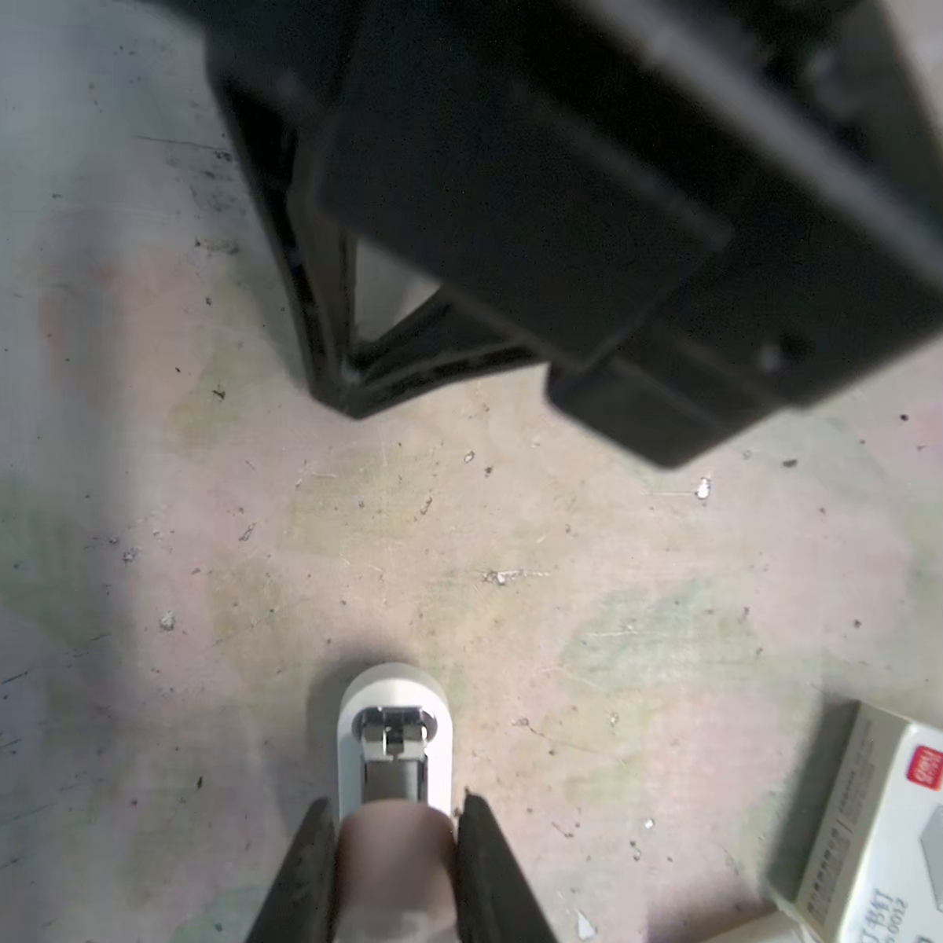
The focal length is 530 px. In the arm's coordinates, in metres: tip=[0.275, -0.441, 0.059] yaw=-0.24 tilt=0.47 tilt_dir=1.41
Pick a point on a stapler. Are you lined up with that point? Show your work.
Stapler: pixel (395, 739)
Where the gripper would land: (391, 782)
Offset right in the picture: about 0.002 m
Offset up in the picture: about 0.006 m
Picture right, in the arm's axes = (cos(yaw), sin(yaw)) = (cos(-0.24), sin(-0.24)) = (0.971, -0.238)
Picture up, in the arm's axes = (-sin(yaw), cos(yaw)) = (0.238, 0.971)
Move = offset right * picture right + offset up * picture up = 0.002 * (0.971, -0.238) + 0.006 * (0.238, 0.971) = (0.003, 0.005) m
New position = tip + move = (0.275, -0.441) + (0.003, 0.005) = (0.278, -0.436) m
Length of the move = sqrt(0.003^2 + 0.005^2) = 0.006 m
Lined up (within 0.02 m)? 0.006 < 0.02, so yes
